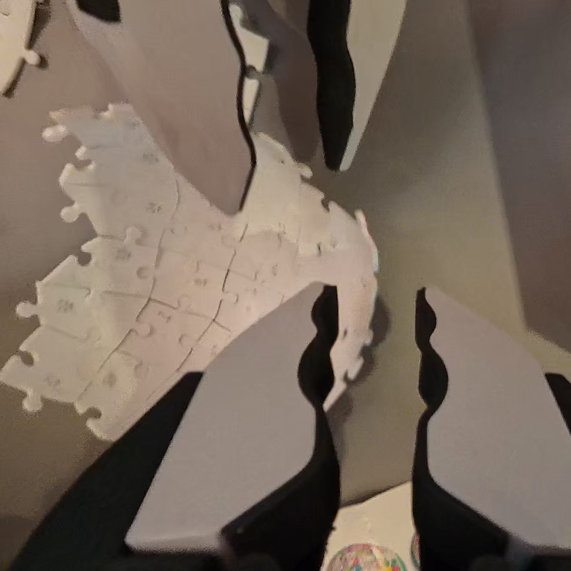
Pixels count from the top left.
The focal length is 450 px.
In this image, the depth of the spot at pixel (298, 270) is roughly 0.200 m.
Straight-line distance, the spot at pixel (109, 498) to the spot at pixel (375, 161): 0.175 m.
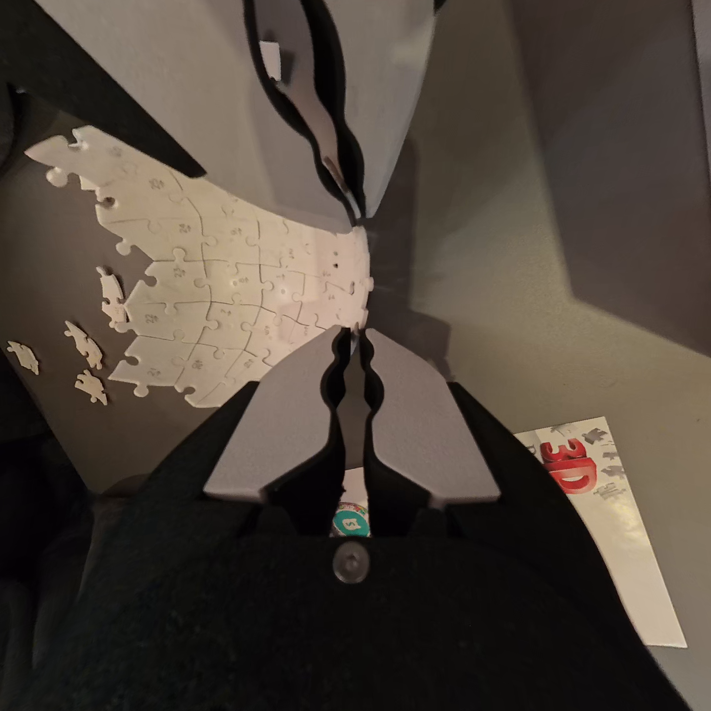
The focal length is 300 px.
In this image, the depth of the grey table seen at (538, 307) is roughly 0.138 m.
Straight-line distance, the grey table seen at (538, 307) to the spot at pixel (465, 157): 0.074 m.
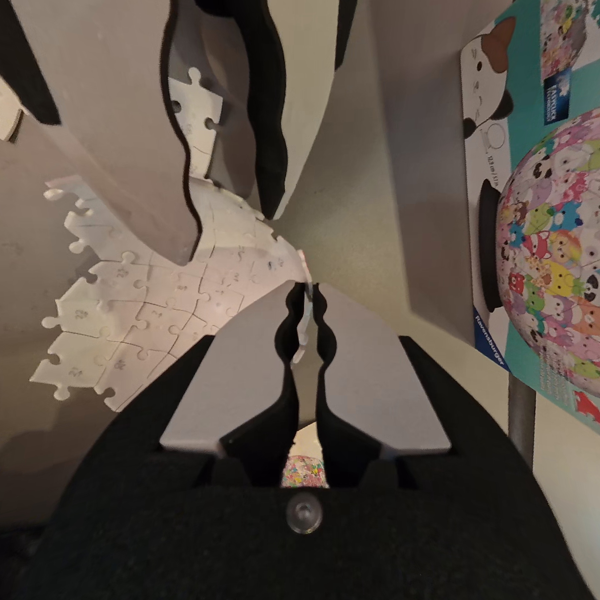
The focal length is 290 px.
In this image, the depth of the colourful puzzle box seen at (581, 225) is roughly 0.119 m.
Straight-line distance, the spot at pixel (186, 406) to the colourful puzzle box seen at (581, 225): 0.162 m.
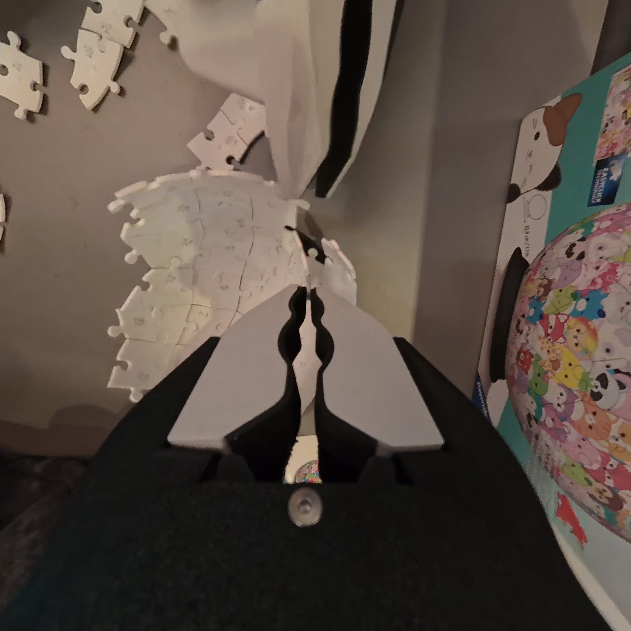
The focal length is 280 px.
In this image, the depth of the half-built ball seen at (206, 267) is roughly 0.157 m.
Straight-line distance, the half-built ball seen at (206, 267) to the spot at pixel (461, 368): 0.183 m.
